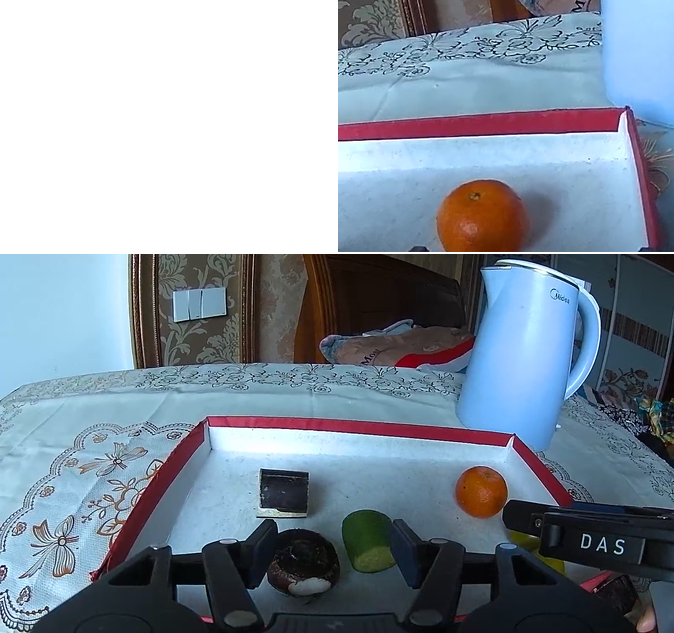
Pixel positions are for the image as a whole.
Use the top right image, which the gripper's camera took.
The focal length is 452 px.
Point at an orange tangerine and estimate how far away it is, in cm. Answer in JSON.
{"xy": [482, 223], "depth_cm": 19.4}
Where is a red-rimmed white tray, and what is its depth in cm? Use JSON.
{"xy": [425, 128], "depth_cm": 28.1}
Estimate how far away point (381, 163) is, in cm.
29.1
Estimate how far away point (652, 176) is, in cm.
25.6
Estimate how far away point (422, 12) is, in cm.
105.5
